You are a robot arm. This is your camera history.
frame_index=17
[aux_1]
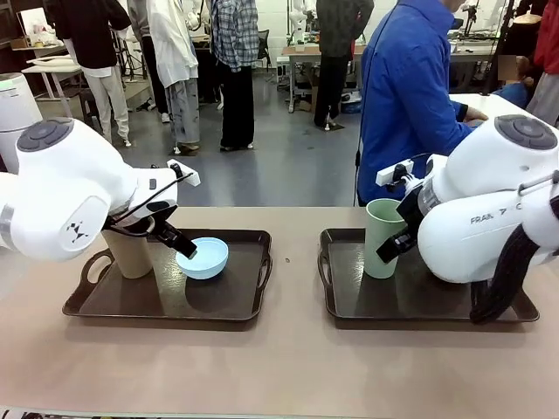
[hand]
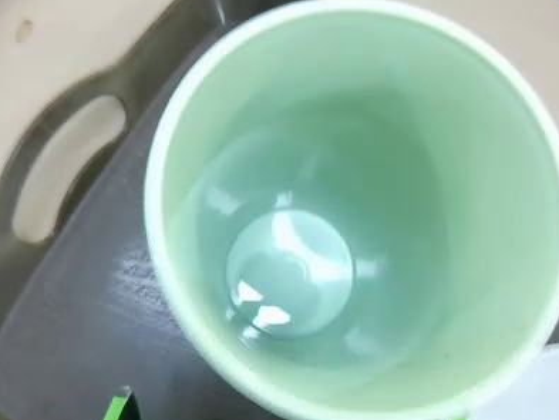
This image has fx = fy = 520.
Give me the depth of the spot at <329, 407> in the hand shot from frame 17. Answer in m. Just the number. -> 0.088
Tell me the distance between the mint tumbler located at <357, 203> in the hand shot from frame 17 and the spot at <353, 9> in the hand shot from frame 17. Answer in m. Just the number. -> 0.106
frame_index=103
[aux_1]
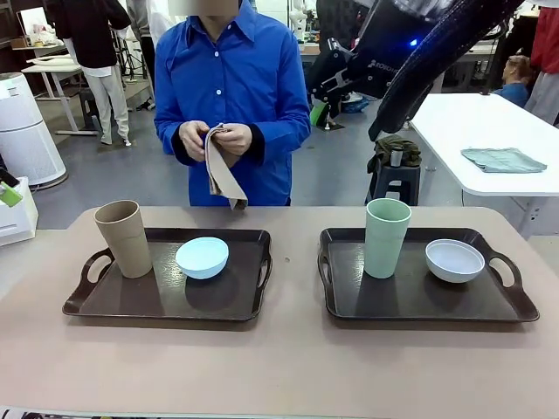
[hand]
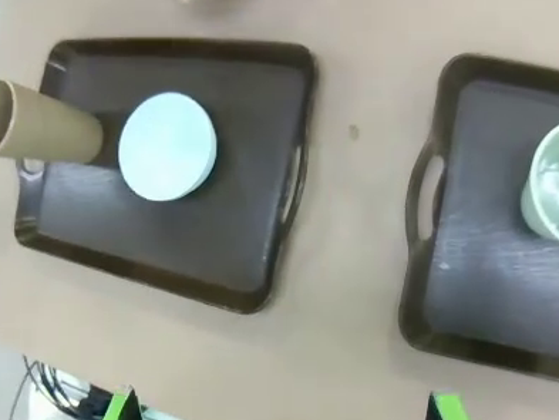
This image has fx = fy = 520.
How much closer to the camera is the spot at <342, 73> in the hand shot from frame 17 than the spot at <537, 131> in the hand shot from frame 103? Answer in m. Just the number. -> 0.330
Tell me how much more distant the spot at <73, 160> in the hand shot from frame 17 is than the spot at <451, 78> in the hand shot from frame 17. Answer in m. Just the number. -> 0.144
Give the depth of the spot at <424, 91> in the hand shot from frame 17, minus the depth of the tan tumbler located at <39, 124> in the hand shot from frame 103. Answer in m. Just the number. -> -0.389
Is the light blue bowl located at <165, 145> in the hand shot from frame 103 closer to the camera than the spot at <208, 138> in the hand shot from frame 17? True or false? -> False.
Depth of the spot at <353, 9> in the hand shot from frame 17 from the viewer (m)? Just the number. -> 0.102
